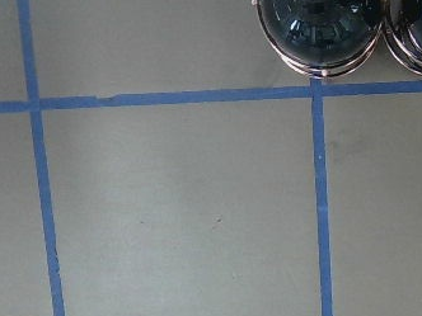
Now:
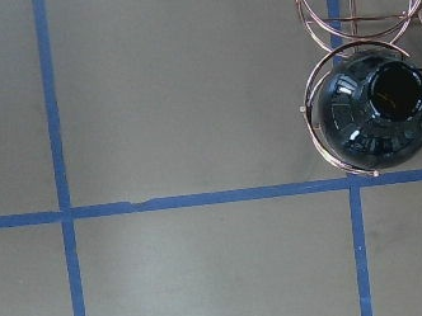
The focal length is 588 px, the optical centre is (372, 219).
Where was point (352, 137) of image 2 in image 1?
[292, 27]
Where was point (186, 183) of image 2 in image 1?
[151, 81]
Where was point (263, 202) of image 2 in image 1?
[227, 105]
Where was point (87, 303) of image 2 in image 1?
[53, 193]
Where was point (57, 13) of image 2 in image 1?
out of view
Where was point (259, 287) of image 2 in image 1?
[220, 189]
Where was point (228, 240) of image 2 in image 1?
[190, 141]
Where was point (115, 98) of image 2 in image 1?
out of view
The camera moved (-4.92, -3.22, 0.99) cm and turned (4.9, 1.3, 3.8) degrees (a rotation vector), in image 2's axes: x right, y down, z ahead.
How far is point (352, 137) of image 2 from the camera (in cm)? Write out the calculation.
Match in image 1: (292, 27)
Lens distortion: small
Without the rotation = (292, 27) rotated by (-4.9, -1.3, -3.8) degrees = (270, 87)
Parallax in x = 270 - 352 = -82 px
Pixels from centre = 270 - 372 = -102 px
Depth = (focal length * move right - pixels from centre * move ahead) / parallax = (588 * (-4.92) - (-102) * 0.99) / (-82) = (-2892.96 - (-100.98)) / (-82) = -2791.98 / (-82) = 34.0 cm
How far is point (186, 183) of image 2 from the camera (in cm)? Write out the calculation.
Match in image 1: (151, 81)
Lens distortion: small
Without the rotation = (151, 81) rotated by (-4.9, -1.3, -3.8) degrees = (132, 147)
Parallax in x = 132 - 186 = -54 px
Pixels from centre = 132 - 372 = -240 px
Depth = (focal length * move right - pixels from centre * move ahead) / parallax = (588 * (-4.92) - (-240) * 0.99) / (-54) = (-2892.96 - (-237.6)) / (-54) = -2655.36 / (-54) = 49.2 cm
